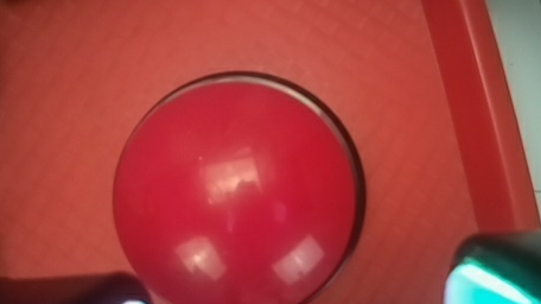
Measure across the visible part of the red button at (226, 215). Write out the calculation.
Actual size ≈ 7.4 cm
Endpoints: (175, 302), (301, 92)
Apparent size = √((301 - 175)² + (302 - 92)²) = 245 px
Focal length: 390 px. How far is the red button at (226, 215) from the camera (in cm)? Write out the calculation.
Distance = focal length × actual size / apparent size = 390 × 7.4 / 245 = 11.8 cm
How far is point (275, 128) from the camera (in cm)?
11.2
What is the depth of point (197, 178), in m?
0.108
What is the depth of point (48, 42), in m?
0.143
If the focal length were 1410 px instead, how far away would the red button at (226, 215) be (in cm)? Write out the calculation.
Distance = focal length × actual size / apparent size = 1410 × 7.4 / 245 = 42.6 cm
